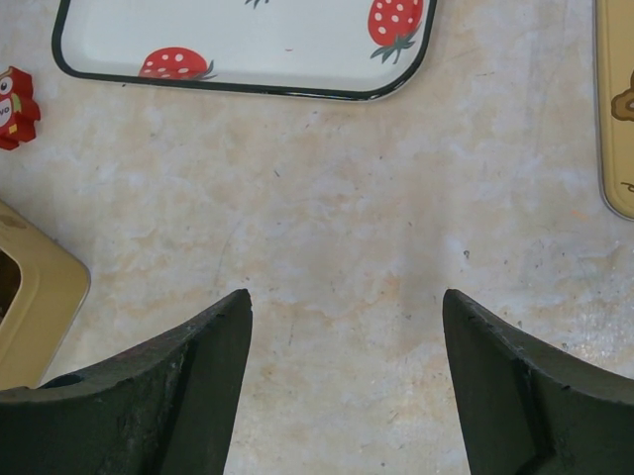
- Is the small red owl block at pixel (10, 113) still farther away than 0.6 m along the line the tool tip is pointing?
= No
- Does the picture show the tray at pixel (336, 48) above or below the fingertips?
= Above
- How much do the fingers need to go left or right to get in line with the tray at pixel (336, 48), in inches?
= 0.5 left
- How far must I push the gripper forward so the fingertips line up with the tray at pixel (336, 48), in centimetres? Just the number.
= 24.7
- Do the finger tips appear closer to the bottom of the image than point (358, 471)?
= No
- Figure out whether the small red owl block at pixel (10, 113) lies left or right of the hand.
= left
